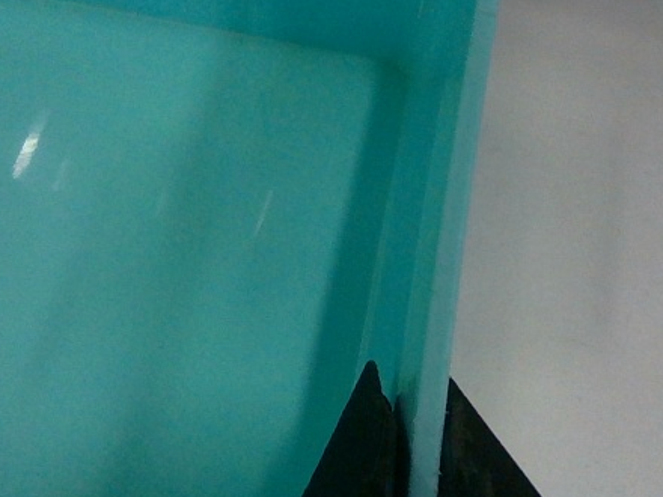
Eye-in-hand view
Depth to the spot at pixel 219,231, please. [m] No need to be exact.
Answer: 0.20
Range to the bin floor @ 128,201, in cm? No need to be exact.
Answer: 20
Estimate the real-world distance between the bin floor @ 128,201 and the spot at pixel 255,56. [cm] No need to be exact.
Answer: 7
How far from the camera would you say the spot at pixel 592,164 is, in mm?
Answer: 218
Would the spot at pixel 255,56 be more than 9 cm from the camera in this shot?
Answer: Yes
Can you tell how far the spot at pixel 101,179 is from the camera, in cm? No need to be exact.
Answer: 20
